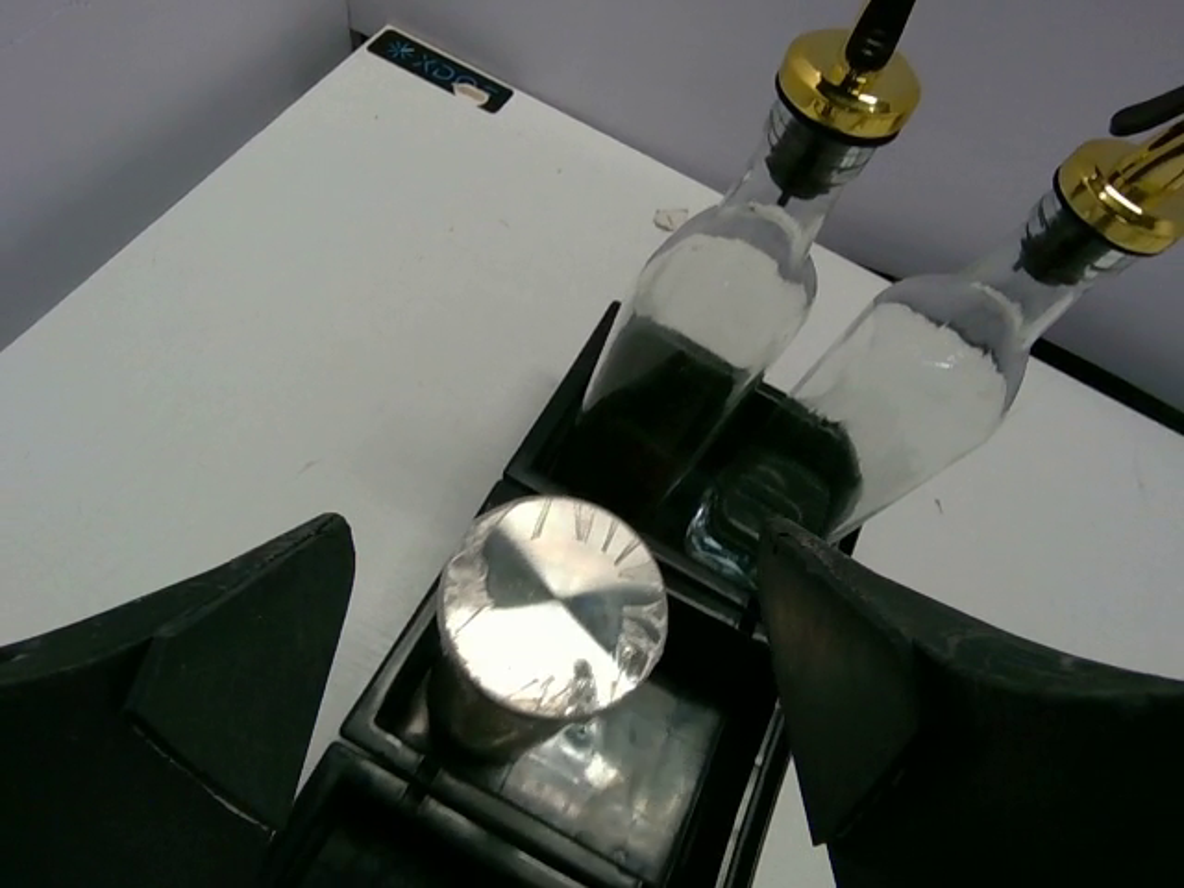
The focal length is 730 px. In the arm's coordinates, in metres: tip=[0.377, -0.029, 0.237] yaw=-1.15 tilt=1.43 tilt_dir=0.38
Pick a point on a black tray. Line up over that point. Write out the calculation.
Black tray: at (692, 757)
Going straight down, the gripper lands at: (497, 628)
Offset right in the image ≈ 0.121 m
Offset up in the image ≈ -0.010 m
Image right, in the arm's axes = (cos(yaw), sin(yaw)) = (cos(-1.15), sin(-1.15)) = (0.408, -0.913)
Image up, in the arm's axes = (-sin(yaw), cos(yaw)) = (0.913, 0.408)
Move = offset right × image right + offset up × image up = 0.121 × (0.408, -0.913) + (-0.010) × (0.913, 0.408) = (0.040, -0.115) m
New position = tip + move = (0.377, -0.029) + (0.040, -0.115) = (0.417, -0.144) m
Distance to move = √(0.040² + (-0.115)²) = 0.122 m
Lined up before moving (within 0.02 m)? 0.122 ≥ 0.02, so no
